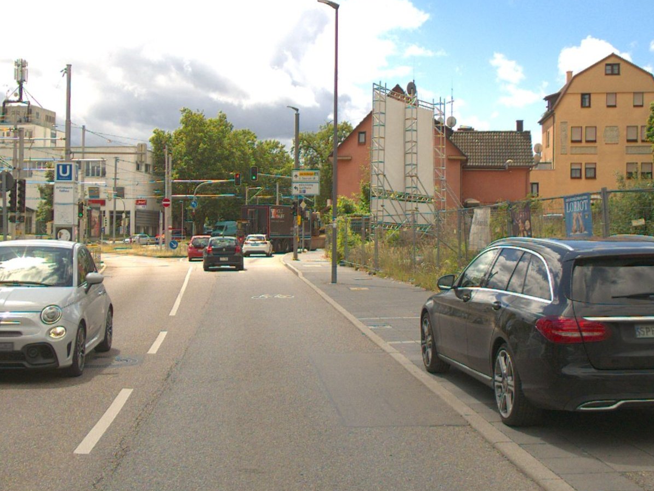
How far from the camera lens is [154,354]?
475 inches

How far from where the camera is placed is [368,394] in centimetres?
893

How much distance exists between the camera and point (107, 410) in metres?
8.02

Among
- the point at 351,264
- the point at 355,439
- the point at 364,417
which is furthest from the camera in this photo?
the point at 351,264

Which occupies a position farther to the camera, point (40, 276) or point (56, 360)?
point (40, 276)

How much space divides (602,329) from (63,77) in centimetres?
4451

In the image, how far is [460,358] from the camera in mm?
8996

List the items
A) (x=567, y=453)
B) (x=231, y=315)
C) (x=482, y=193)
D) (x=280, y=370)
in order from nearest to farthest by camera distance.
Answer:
(x=567, y=453) < (x=280, y=370) < (x=231, y=315) < (x=482, y=193)

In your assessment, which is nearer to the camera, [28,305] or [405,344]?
[28,305]

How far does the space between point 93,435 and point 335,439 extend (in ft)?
6.26

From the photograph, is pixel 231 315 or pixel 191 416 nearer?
pixel 191 416

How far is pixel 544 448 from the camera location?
21.3ft

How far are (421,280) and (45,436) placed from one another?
18.6 m

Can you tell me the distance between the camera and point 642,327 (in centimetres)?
643

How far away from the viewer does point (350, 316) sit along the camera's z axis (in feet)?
55.7

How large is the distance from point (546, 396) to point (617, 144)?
7956 cm

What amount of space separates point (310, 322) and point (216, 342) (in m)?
3.00

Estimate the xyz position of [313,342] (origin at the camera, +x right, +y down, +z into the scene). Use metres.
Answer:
(-0.21, 1.40, 13.38)

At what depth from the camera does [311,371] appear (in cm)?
1037

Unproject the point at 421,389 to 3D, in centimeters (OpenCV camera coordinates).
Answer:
(94, 138, 898)

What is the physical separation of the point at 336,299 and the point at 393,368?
36.3ft

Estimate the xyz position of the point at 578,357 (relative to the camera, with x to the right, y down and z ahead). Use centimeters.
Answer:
(177, 75, 636)

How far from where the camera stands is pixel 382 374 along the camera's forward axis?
32.8ft
